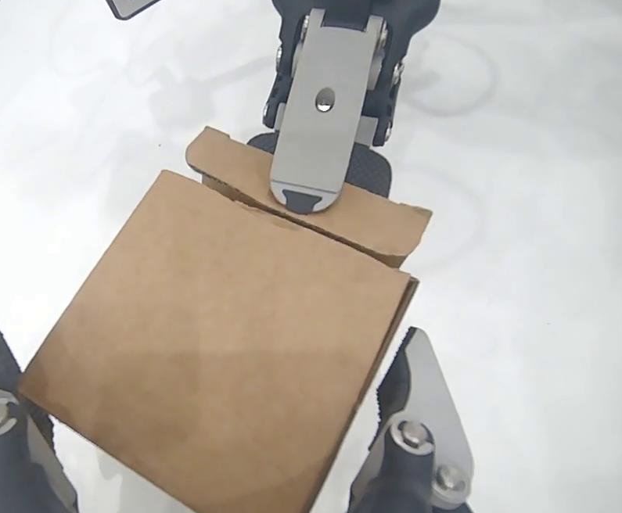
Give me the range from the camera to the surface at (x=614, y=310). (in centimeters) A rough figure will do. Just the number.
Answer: 21
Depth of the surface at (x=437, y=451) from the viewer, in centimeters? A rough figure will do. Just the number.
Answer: 9
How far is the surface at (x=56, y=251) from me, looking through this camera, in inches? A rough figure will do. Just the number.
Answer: 7
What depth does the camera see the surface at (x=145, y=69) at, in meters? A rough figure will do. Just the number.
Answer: 0.25
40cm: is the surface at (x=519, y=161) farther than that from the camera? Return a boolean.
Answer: false
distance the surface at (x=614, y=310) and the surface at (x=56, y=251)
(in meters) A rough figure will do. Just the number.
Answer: 0.28
